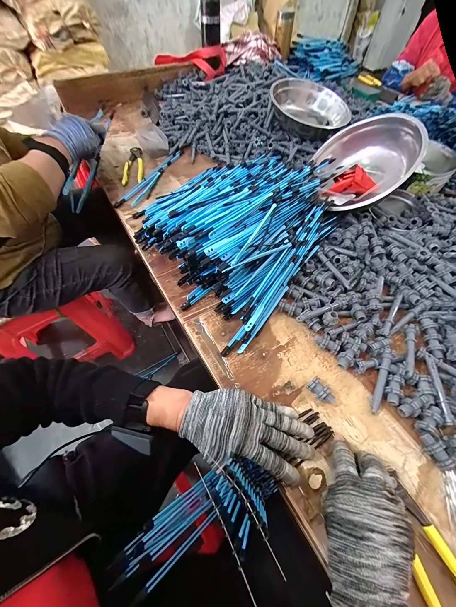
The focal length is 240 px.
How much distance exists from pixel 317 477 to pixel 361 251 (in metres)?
0.385

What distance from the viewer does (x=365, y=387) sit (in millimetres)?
358

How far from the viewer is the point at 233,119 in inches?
28.26

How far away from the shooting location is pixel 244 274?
0.421 m

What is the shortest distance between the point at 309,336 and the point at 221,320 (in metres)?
0.147

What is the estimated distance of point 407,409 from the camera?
0.327 metres

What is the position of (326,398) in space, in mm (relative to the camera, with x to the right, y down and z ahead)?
(134, 129, 332)

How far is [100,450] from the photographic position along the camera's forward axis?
42.5 cm

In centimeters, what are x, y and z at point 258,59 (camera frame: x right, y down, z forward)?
(10.7, -87.1, 86.9)

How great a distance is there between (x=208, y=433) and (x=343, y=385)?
20.7 cm

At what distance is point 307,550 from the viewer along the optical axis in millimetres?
343

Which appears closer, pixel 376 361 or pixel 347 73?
pixel 376 361

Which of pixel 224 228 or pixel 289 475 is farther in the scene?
pixel 224 228

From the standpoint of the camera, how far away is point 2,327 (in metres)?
0.730

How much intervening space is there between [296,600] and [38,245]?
86.7cm

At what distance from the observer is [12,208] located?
1.329ft

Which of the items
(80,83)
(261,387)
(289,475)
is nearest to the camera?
(289,475)

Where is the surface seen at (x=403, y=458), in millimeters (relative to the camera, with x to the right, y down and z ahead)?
(225, 198, 312)

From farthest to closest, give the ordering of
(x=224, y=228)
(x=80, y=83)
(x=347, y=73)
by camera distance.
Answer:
(x=347, y=73) → (x=80, y=83) → (x=224, y=228)

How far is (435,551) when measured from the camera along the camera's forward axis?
0.859 ft

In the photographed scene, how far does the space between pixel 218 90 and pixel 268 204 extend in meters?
0.650

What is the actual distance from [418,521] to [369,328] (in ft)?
0.766

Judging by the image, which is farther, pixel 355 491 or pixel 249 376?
pixel 249 376
